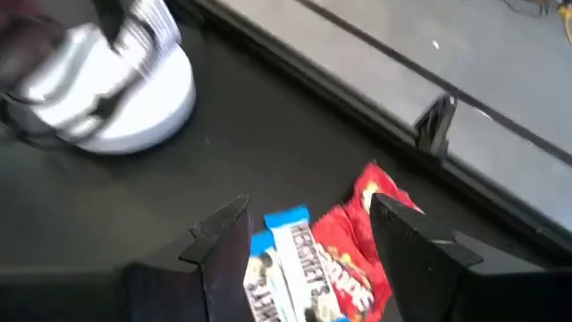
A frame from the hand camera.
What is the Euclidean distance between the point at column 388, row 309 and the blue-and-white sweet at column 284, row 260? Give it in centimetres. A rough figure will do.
8

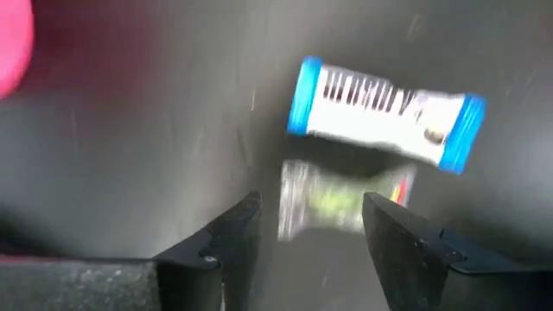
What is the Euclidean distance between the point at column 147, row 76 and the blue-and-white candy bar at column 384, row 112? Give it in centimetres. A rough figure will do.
13

